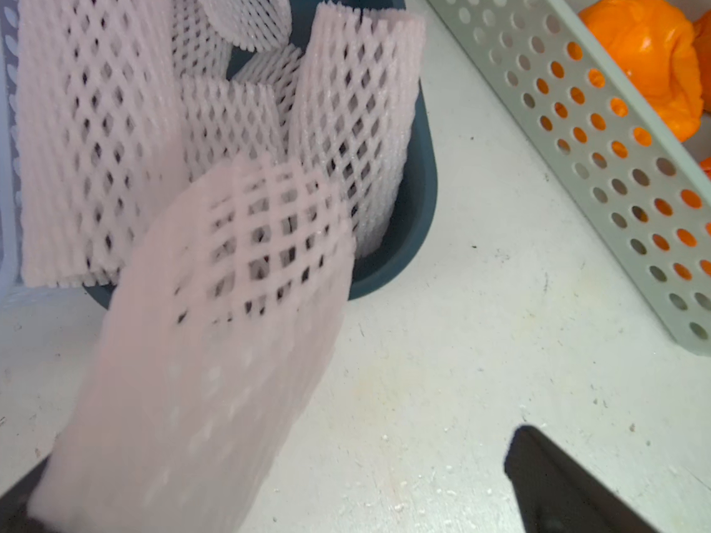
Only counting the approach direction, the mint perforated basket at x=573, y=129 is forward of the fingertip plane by 5.6 in.
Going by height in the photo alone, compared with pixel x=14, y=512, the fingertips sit higher.
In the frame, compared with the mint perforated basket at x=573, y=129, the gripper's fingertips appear lower.
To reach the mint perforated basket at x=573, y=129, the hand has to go right.
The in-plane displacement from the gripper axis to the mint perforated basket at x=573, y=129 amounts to 5.3 in right and 1.2 in up.
